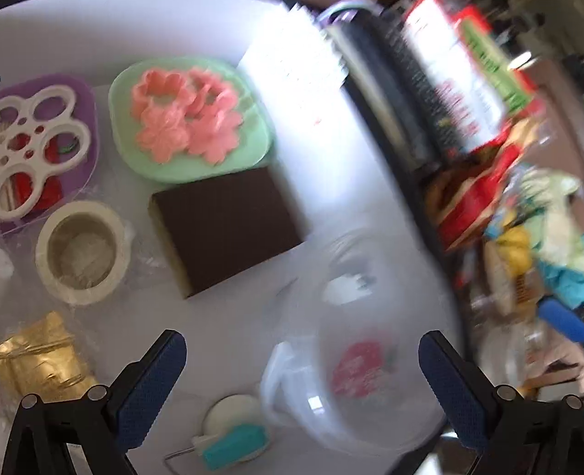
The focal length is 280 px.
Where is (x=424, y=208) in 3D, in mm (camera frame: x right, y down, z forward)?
(79, -18, 159)

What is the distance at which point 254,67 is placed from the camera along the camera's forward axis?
0.236 m

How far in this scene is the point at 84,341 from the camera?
131 mm

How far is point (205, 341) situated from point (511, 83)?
45.1 centimetres

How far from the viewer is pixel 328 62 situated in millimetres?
175

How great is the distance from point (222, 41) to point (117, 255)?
193mm

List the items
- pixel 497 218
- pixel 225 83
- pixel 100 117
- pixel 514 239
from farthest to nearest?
pixel 514 239 > pixel 497 218 > pixel 225 83 > pixel 100 117

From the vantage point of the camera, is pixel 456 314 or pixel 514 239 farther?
pixel 514 239

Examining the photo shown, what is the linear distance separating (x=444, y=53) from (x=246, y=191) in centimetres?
26.0

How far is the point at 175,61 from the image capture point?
0.195m

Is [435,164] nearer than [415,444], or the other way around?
[415,444]

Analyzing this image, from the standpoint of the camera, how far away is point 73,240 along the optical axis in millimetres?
137

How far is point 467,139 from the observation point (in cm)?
24.1

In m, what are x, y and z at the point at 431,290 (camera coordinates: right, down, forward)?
(0.086, 0.032, 0.159)

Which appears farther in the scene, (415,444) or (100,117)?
(100,117)

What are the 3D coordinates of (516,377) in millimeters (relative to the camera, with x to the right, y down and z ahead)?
(287, 174, 245)

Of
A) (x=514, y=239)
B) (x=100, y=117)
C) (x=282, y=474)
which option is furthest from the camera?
(x=514, y=239)

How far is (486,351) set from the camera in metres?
0.221

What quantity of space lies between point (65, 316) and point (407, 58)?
346 millimetres

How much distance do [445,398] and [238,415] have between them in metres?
0.145

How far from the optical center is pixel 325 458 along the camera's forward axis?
13.4cm

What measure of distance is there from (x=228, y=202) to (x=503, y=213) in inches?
13.28

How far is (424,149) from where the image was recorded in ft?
0.692
